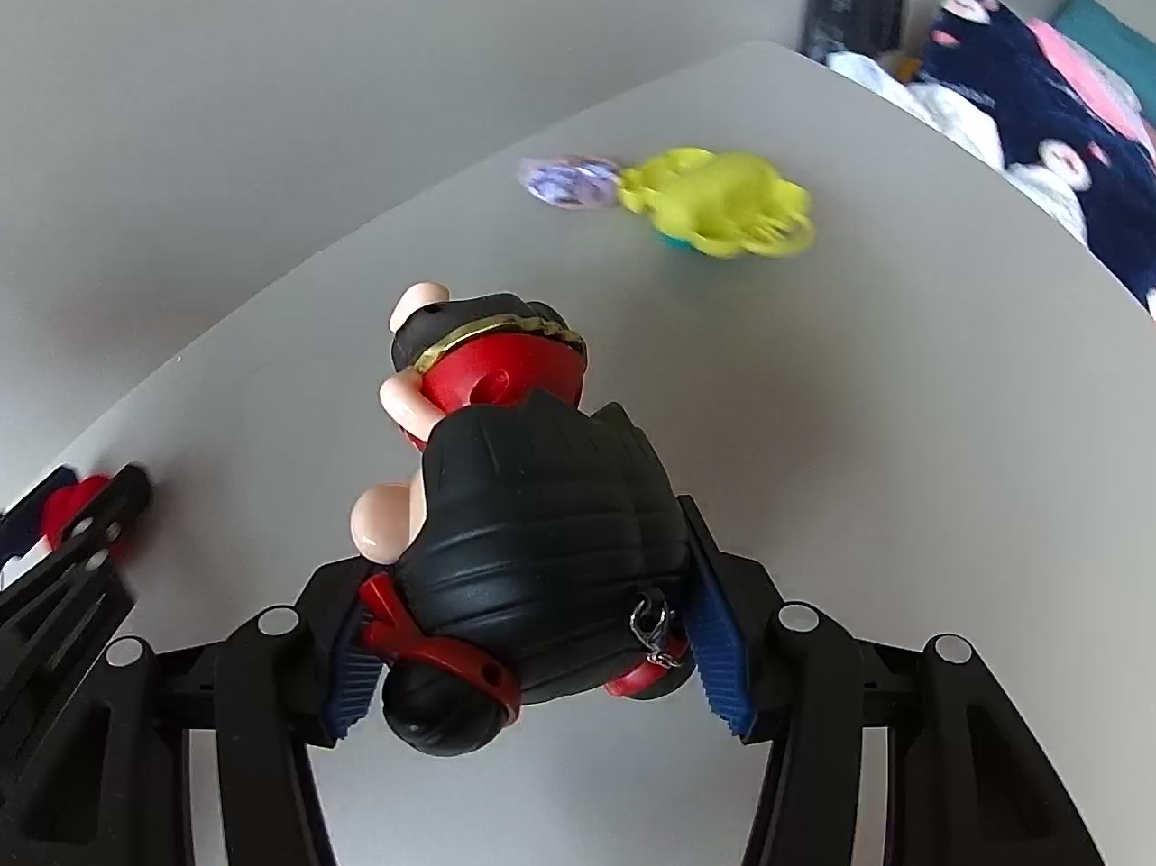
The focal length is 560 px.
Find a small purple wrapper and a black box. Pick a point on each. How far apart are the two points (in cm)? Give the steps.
Small purple wrapper: at (568, 182), depth ≈ 21.5 cm
Black box: at (857, 6), depth ≈ 30.9 cm
Offset across the image ≈ 32.0 cm
Depth offset = 30.9 - 21.5 = 9.4 cm
Straight-line distance = √(offset across the image² + depth offset²) = √(32.0² + 9.4²) = 33.4 cm
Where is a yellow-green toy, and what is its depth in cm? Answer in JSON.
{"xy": [717, 205], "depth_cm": 17.8}
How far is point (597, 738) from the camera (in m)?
0.13
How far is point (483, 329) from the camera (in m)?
0.11
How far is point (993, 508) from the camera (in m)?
0.14
